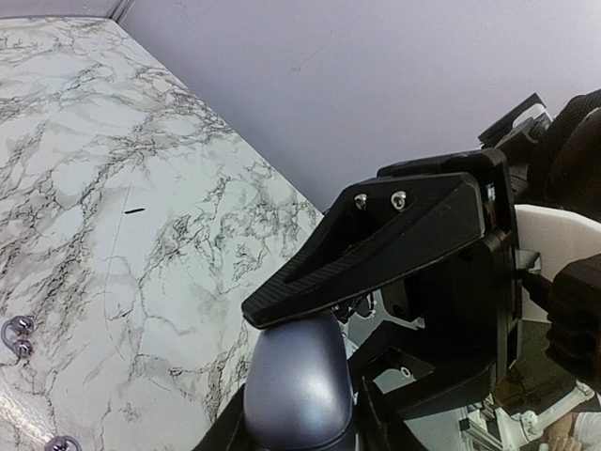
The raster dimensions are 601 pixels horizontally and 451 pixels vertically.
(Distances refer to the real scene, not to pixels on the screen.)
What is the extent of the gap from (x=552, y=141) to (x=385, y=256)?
131 mm

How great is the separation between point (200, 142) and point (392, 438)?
0.53 m

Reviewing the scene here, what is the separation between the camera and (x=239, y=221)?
45.8cm

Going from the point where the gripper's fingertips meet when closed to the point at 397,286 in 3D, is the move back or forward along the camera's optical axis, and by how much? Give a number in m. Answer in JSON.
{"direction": "forward", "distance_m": 0.047}

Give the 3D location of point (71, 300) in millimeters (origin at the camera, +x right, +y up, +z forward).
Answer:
(-197, -57, 212)

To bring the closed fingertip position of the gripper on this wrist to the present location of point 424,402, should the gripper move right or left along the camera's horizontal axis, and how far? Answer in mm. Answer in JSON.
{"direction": "right", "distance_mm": 42}

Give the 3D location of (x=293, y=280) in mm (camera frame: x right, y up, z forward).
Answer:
(-4, -15, 95)

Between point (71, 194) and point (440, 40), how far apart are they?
26.12 inches

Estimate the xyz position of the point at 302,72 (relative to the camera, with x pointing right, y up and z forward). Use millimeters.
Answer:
(-7, 325, 595)

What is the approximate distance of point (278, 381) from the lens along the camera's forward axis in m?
0.07

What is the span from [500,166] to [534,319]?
0.227 ft

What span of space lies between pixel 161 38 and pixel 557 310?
0.81 m

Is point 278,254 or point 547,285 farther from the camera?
point 278,254

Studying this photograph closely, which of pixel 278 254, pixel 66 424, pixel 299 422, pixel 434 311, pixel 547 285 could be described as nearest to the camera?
pixel 299 422

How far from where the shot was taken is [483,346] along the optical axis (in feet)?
0.36

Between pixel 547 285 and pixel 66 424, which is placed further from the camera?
pixel 66 424

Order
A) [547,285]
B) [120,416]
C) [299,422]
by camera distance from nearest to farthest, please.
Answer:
[299,422] < [547,285] < [120,416]

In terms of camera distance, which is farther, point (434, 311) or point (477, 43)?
point (477, 43)

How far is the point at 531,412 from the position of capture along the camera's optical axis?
2.175 feet

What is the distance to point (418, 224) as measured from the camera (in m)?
0.09

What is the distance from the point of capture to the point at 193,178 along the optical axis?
436 mm

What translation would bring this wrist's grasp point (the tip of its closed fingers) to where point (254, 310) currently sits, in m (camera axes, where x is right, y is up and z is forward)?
(-0.016, 0.031, -0.006)

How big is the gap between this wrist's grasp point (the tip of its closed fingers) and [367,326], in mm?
480

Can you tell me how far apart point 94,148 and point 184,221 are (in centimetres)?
14.9

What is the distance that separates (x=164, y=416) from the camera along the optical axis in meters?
0.21

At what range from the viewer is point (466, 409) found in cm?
65.3

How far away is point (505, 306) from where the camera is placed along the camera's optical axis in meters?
0.10
